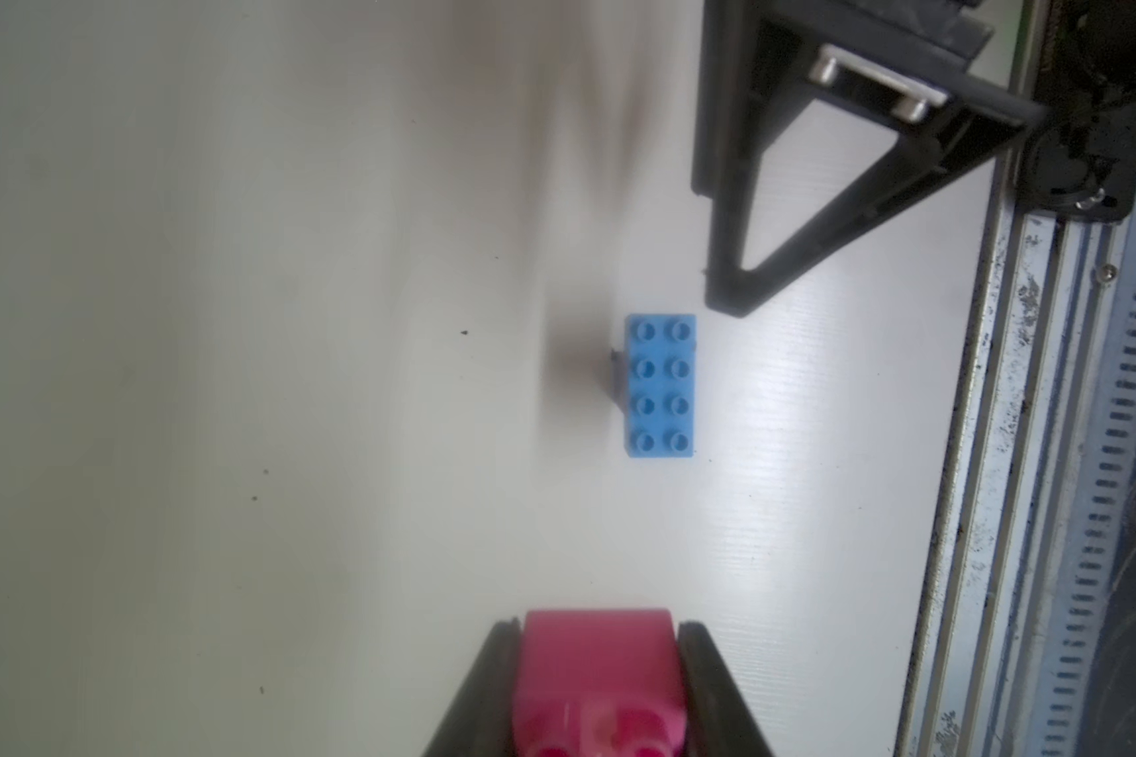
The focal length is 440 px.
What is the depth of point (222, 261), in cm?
25.5
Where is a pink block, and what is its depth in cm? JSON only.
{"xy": [599, 696], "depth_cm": 7.5}
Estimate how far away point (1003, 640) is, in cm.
30.9
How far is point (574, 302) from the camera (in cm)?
26.9
